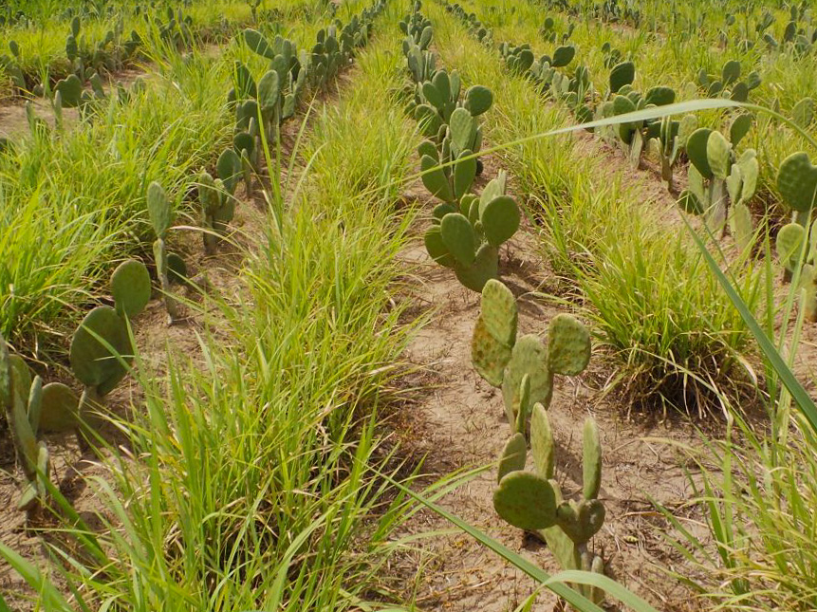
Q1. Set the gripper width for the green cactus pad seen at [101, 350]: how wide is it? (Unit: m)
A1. 0.19 m.

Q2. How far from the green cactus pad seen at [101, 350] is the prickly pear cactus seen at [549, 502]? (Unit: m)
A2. 1.45 m.

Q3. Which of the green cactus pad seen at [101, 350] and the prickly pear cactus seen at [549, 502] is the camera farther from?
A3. The green cactus pad.

